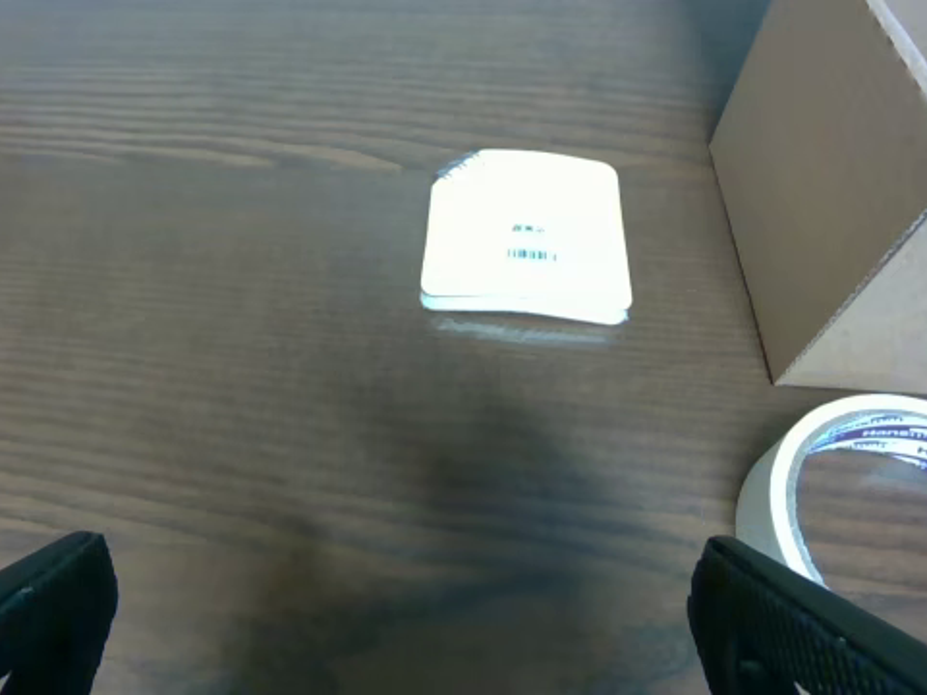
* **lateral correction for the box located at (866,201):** right
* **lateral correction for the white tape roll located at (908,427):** right
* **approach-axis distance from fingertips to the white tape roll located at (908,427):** 9.1 cm
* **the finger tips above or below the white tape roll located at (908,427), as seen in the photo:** below
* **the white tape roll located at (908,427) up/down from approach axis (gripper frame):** down by 3.4 cm
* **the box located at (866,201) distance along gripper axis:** 10.6 cm
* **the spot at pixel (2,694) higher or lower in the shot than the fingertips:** lower
